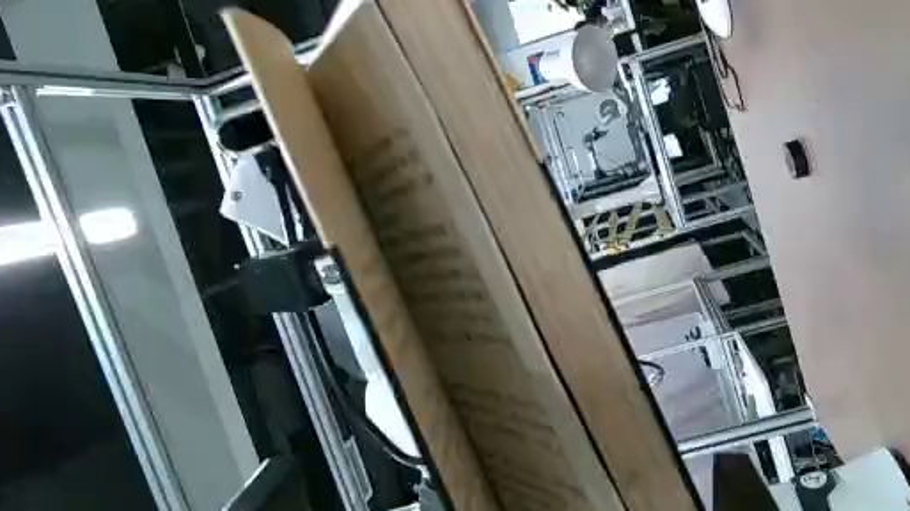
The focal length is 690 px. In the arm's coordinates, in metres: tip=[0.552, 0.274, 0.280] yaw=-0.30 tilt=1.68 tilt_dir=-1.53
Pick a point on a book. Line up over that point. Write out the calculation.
Book: pixel (414, 160)
Going straight down, the gripper lands at: (567, 444)
Error right in the image ~ -0.063 m
Error up in the image ~ -0.032 m, after correcting for the viewing angle (in raw pixels, the point is above the landing spot)
Image right, in the arm's axes = (cos(yaw), sin(yaw)) = (cos(-0.30), sin(-0.30)) = (0.955, -0.296)
Image up, in the arm's axes = (-sin(yaw), cos(yaw)) = (0.296, 0.955)
Move = error right * image right + error up * image up = -0.063 * (0.955, -0.296) + (-0.032) * (0.296, 0.955) = (-0.070, -0.012) m
Goal = tip + move = (0.552, 0.274) + (-0.070, -0.012) = (0.482, 0.262) m
Length of the move = sqrt((-0.070)**2 + (-0.012)**2) = 0.071 m
Lined up already (within 0.02 m)? 0.071 >= 0.02, so no
